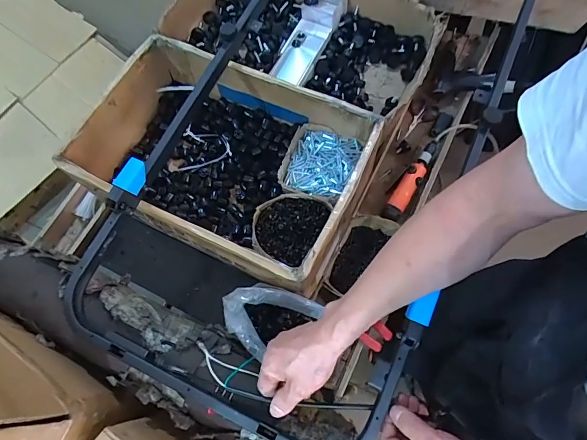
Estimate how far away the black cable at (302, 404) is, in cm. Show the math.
Opposite edges: (228, 392), (371, 409)
Physical size parallel to the image plane ≈ 19.3 cm
Size in pixels = √((371 - 228)² + (409 - 392)²) = 144 px
Focal length ≈ 390 px
Depth = focal length · physical size / size in pixels = 390 · 19.3 / 144 = 52.3 cm
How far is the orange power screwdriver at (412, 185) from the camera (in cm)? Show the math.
Opposite edges: (434, 140), (389, 218)
Physical size parallel to the image plane ≈ 20.1 cm
Size in pixels = √((434 - 389)² + (218 - 140)²) = 90 px
Depth = focal length · physical size / size in pixels = 390 · 20.1 / 90 = 87.1 cm
